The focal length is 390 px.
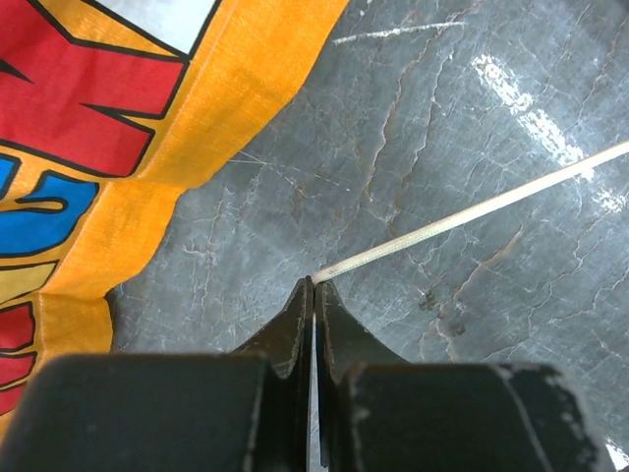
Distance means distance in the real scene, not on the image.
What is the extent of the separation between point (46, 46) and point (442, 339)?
0.246 meters

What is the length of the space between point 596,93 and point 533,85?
33 mm

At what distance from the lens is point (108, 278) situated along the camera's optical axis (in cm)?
22.7

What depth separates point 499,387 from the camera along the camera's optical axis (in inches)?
1.26

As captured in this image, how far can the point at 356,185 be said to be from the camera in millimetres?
225

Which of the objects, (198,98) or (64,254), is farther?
(64,254)

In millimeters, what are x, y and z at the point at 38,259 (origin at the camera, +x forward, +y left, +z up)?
(180, 133, -10)

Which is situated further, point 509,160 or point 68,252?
point 509,160

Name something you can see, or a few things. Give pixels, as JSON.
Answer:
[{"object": "lace", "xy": [472, 208]}]

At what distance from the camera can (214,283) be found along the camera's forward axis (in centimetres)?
25.1

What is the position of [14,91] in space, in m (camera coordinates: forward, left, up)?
(0.131, 0.105, 0.050)

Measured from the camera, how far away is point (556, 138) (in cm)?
20.7

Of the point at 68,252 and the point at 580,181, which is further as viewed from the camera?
the point at 580,181

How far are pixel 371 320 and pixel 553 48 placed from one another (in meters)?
0.181

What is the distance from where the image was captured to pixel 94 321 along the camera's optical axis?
236 millimetres

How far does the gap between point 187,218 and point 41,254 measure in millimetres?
80

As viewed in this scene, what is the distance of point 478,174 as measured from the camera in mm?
216

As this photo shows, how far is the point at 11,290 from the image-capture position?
0.180 metres
